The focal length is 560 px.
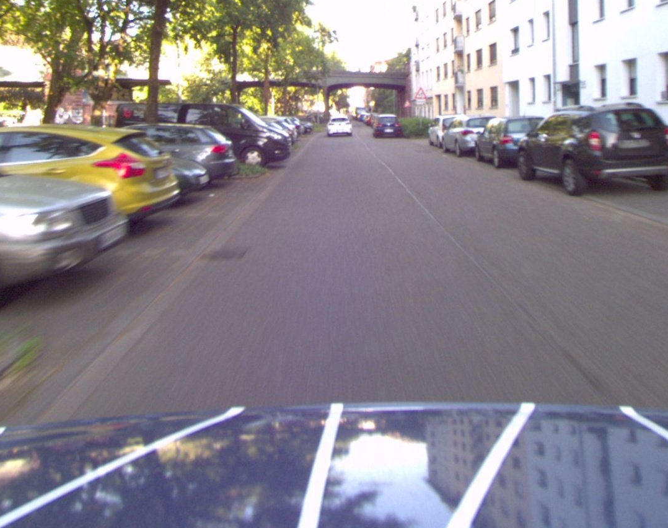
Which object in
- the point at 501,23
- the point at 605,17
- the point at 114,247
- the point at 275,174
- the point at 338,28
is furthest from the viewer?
the point at 338,28

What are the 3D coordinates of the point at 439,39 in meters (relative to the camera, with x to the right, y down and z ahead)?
(9.82, -20.33, 48.38)

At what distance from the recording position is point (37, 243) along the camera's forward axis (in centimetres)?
497

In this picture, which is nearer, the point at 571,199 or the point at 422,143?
the point at 571,199

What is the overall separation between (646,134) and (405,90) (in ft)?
218

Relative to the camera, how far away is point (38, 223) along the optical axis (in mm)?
4558

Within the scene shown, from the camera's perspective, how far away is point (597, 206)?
32.5ft

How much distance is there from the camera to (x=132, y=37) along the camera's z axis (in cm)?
2905

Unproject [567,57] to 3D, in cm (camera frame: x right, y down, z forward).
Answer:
(1026, -890, 2308)

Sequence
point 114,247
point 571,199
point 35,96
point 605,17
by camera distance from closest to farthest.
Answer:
1. point 114,247
2. point 571,199
3. point 605,17
4. point 35,96

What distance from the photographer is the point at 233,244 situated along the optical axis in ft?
25.3

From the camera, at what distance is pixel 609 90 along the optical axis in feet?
63.8

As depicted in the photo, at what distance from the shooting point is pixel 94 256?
485cm

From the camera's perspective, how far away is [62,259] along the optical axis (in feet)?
15.1

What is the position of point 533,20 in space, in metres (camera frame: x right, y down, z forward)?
(10.24, -12.21, 26.52)

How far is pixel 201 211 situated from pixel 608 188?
27.7 feet

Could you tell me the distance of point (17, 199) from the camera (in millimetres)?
5116

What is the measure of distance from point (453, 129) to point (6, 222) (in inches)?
737

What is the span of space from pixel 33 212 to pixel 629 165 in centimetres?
911

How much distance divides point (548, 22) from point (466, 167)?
41.4 feet

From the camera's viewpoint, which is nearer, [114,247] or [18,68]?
[114,247]

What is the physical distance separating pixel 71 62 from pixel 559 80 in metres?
25.7

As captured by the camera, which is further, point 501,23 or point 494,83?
point 494,83
